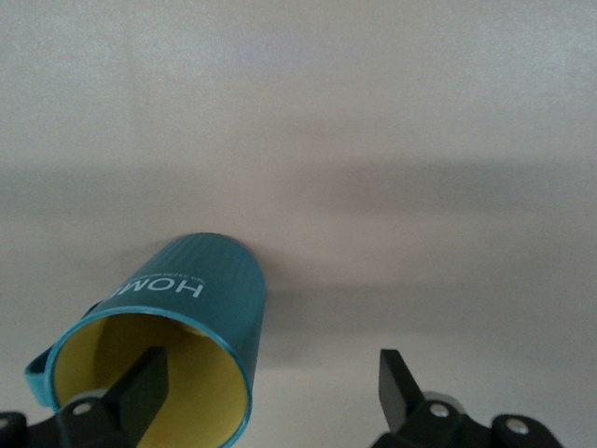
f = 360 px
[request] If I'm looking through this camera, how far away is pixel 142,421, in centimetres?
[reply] 12.6 centimetres
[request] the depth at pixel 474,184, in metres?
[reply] 0.213 metres
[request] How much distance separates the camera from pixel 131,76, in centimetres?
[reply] 19.7 centimetres
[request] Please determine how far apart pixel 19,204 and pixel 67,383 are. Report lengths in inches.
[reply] 5.1 inches
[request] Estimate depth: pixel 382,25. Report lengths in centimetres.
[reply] 18.7 centimetres
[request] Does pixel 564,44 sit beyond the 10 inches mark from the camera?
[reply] Nope
